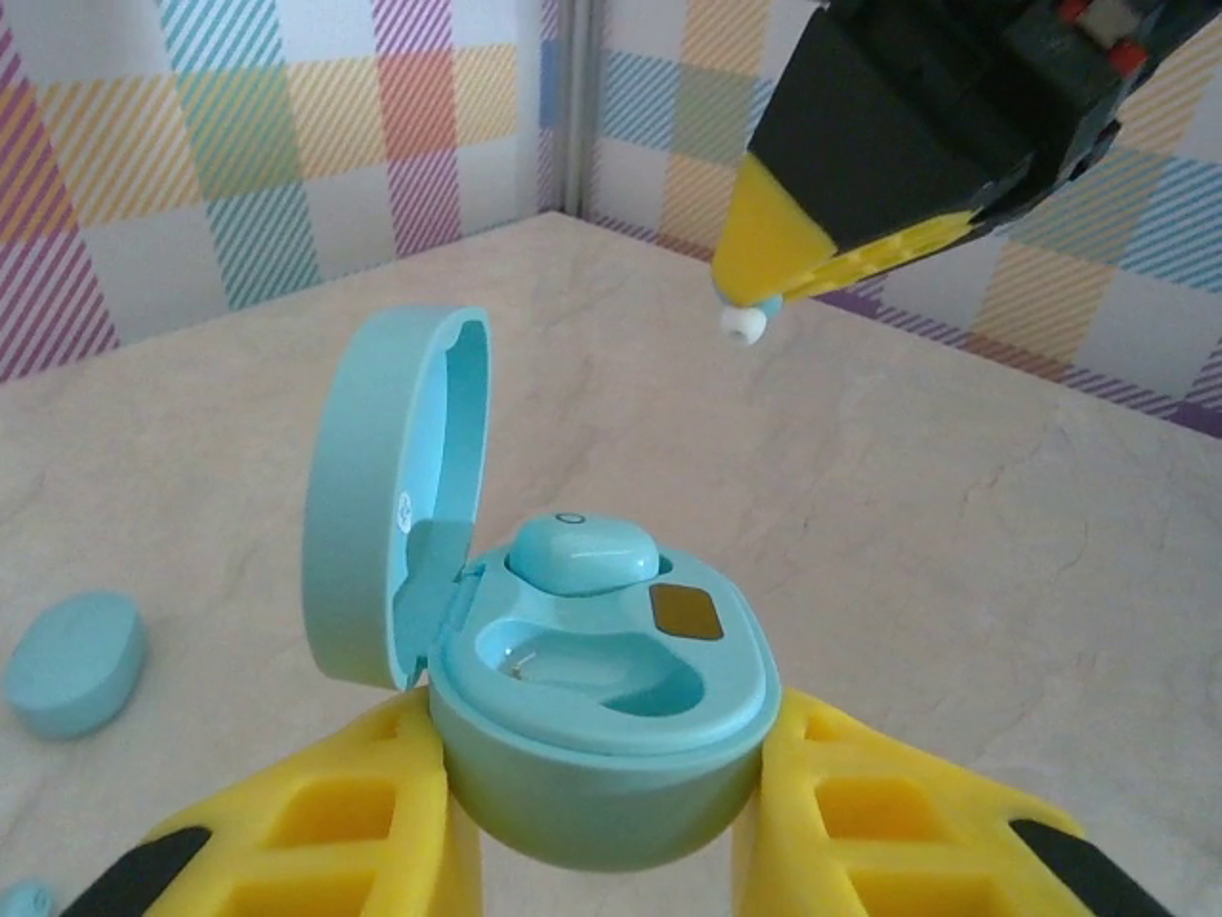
### If the light-blue charging case at (604, 715) stays put, which way does the lid at (396, 453) go to reach it, right or left?
right

### From the camera's point of view, does the lid at (396, 453) need to move closer or farther to get to the earbud at (566, 553)?
farther

### Against the earbud at (566, 553), is the light-blue charging case at (604, 715) down or up in the picture?
down

### Which direction in the image, down or up, should the lid at (396, 453) be moved toward the light-blue charging case at (604, 715)?
down

